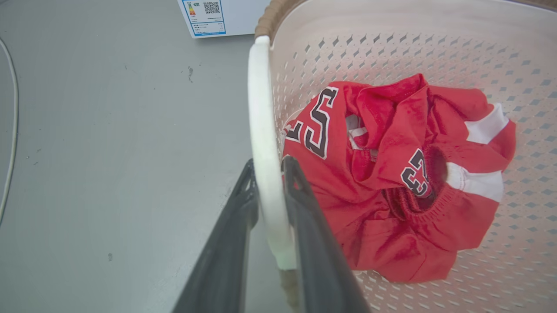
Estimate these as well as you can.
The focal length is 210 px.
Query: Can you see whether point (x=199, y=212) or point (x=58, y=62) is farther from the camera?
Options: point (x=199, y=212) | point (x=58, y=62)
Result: point (x=58, y=62)
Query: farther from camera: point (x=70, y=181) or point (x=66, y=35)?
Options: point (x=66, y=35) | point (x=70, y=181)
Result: point (x=66, y=35)
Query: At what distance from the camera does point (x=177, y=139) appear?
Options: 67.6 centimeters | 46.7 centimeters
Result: 46.7 centimeters
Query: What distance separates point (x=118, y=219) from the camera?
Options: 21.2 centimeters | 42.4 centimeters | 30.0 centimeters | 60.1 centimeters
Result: 42.4 centimeters
